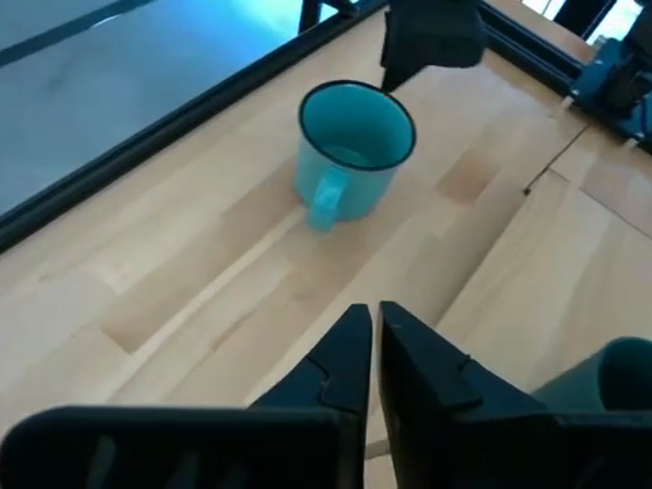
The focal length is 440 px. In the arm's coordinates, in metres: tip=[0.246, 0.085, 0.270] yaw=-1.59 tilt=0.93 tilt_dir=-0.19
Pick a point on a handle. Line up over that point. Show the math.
Handle: at (334, 178)
Where the gripper would land: (268, 462)
Offset right in the image ≈ 0.032 m
Offset up in the image ≈ 0.219 m
Image right, in the arm's axes = (cos(yaw), sin(yaw)) = (cos(-1.59), sin(-1.59)) = (-0.019, -1.000)
Image up, in the arm's axes = (-sin(yaw), cos(yaw)) = (1.000, -0.019)
Move = offset right * image right + offset up * image up = 0.032 * (-0.019, -1.000) + 0.219 * (1.000, -0.019) = (0.218, -0.036) m
New position = tip + move = (0.246, 0.085) + (0.218, -0.036) = (0.464, 0.049) m
Length of the move = sqrt(0.218^2 + (-0.036)^2) = 0.221 m
Lined up before the move (within 0.02 m)? 0.221 >= 0.02, so no
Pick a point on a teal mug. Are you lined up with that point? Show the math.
Teal mug: at (355, 121)
Where the gripper would land: (268, 462)
Offset right in the image ≈ 0.059 m
Offset up in the image ≈ 0.324 m
Image right, in the arm's axes = (cos(yaw), sin(yaw)) = (cos(-1.59), sin(-1.59)) = (-0.019, -1.000)
Image up, in the arm's axes = (-sin(yaw), cos(yaw)) = (1.000, -0.019)
Move = offset right * image right + offset up * image up = 0.059 * (-0.019, -1.000) + 0.324 * (1.000, -0.019) = (0.323, -0.065) m
New position = tip + move = (0.246, 0.085) + (0.323, -0.065) = (0.569, 0.020) m
Length of the move = sqrt(0.323^2 + (-0.065)^2) = 0.329 m
Lined up (within 0.02 m)? 0.329 >= 0.02, so no
